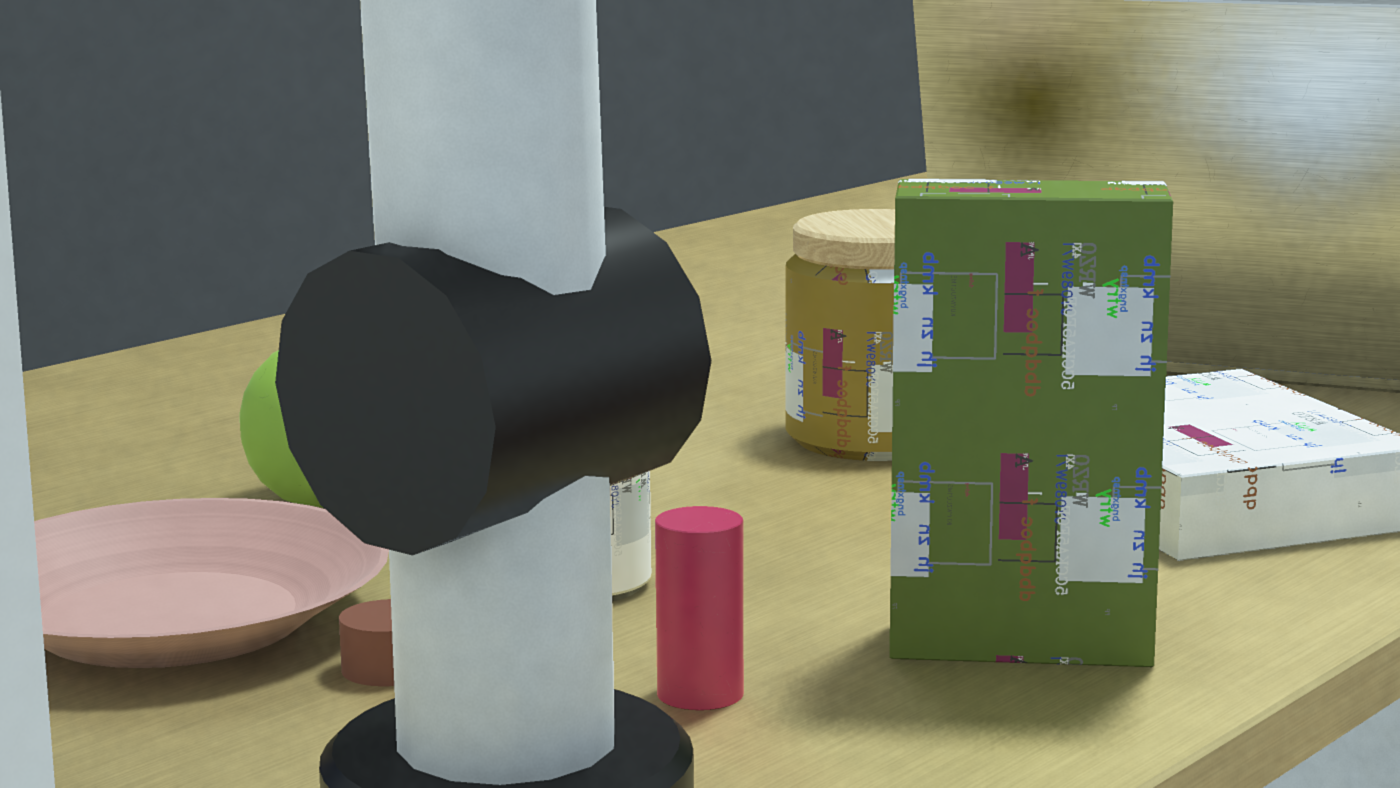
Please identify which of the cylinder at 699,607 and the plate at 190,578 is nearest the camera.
cylinder

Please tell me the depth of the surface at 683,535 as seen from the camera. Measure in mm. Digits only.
845

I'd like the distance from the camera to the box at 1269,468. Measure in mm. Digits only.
1020

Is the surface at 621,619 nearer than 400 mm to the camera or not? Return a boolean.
false

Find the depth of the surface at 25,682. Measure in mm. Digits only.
438

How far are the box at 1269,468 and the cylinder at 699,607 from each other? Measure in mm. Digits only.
294

